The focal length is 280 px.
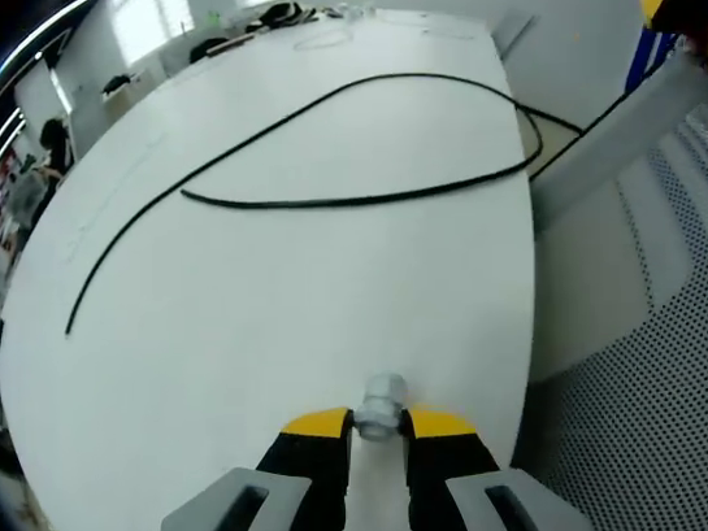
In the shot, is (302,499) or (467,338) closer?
(302,499)

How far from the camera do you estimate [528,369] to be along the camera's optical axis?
141 millimetres

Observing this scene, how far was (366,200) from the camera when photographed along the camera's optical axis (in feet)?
0.725

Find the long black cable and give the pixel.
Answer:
(347, 201)

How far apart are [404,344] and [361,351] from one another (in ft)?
0.087

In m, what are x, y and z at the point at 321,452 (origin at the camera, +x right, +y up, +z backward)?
(-0.011, -0.055, -0.067)

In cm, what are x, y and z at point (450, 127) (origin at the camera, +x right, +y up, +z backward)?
(10.8, 16.3, -27.8)

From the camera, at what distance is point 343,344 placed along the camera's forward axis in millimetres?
164

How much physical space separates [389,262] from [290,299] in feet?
0.238

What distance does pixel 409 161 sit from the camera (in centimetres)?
24.7

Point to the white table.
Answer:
(217, 362)

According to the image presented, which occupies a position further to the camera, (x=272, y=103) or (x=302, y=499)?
(x=272, y=103)

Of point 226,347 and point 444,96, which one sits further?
point 444,96

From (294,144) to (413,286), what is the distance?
208 mm

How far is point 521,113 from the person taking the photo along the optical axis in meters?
0.320

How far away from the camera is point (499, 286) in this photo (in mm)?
173

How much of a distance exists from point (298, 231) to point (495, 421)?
193 millimetres

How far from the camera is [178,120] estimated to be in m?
0.399

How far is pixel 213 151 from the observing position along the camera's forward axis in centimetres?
30.0
